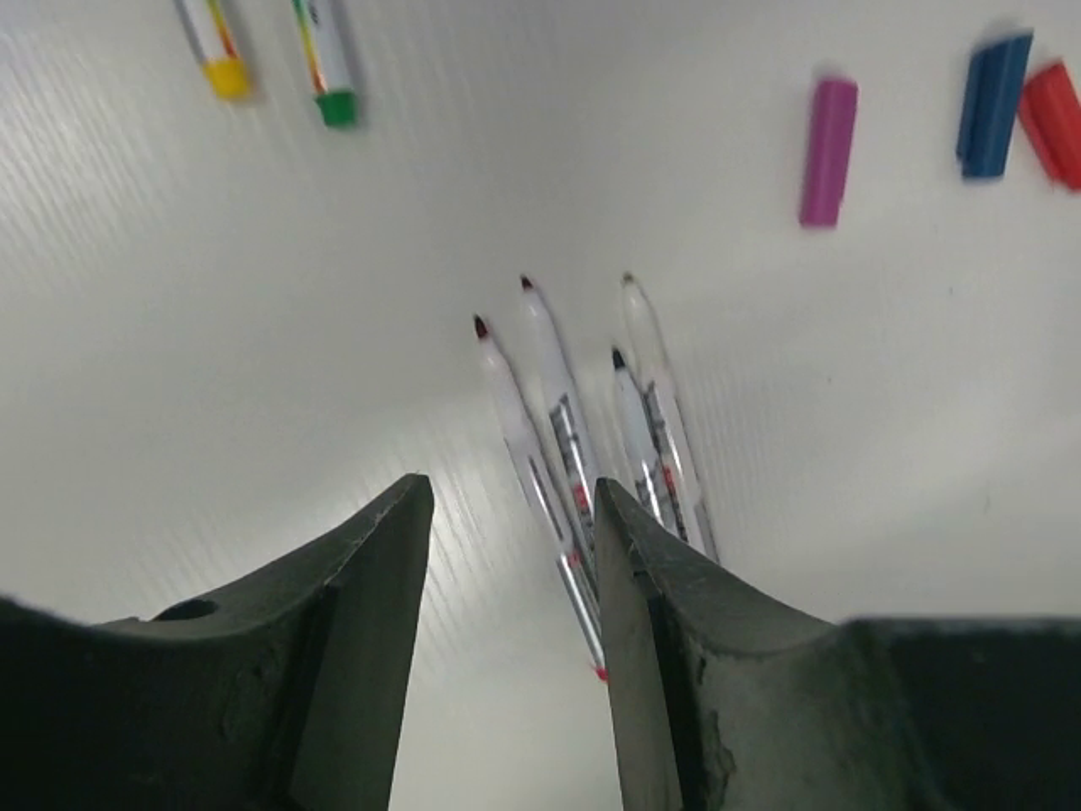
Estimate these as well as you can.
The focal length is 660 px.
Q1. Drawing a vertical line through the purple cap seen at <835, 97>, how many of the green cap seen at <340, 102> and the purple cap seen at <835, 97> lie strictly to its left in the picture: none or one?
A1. one

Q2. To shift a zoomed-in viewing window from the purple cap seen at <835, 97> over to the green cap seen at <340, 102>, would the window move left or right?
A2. left

